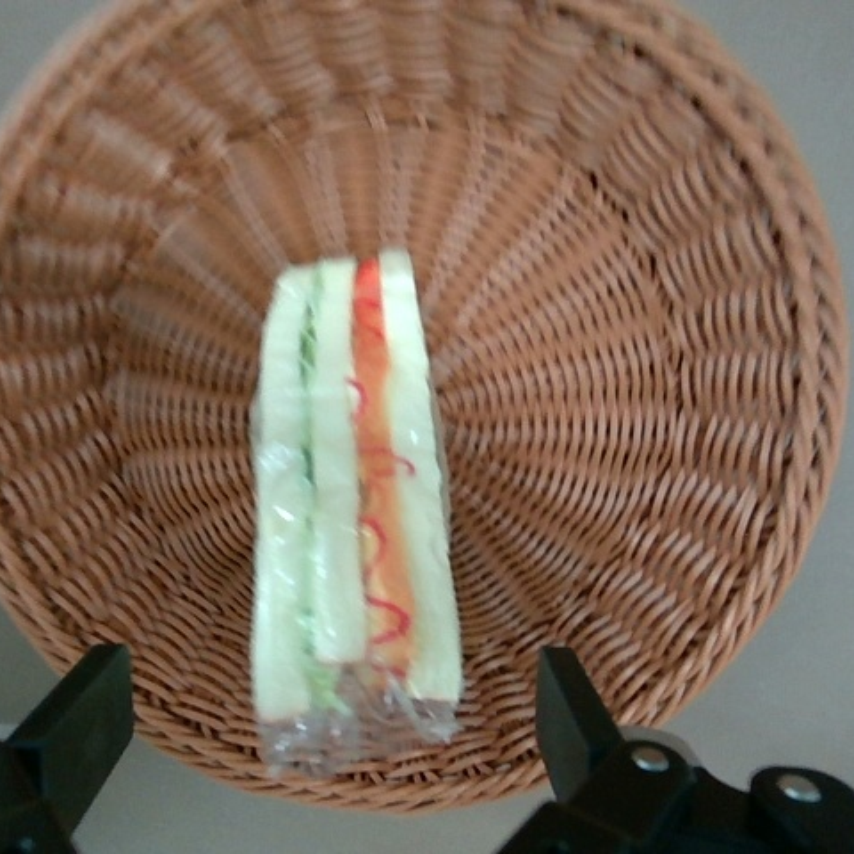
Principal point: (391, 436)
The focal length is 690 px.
Q: Describe the sandwich's position with the gripper's fingertips as the reference point: three values x, y, z in centimetres, camera axes x right, y down, z forward.
A: (0.2, -3.2, 1.2)
